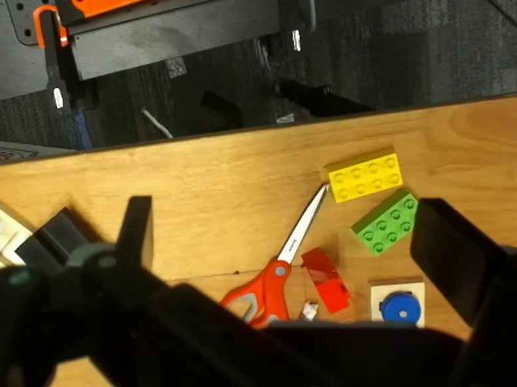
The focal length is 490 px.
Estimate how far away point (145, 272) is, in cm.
11.3
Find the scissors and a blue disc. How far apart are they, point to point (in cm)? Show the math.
Scissors: at (261, 291), depth ≈ 49.5 cm
Blue disc: at (400, 304), depth ≈ 48.5 cm
Difference across the image ≈ 13.7 cm
Depth difference = 49.5 - 48.5 = 1.0 cm
Straight-line distance = √(difference across the image² + depth difference²) = √(13.7² + 1.0²) = 13.7 cm
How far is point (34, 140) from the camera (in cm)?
145.2
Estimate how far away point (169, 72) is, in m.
1.384
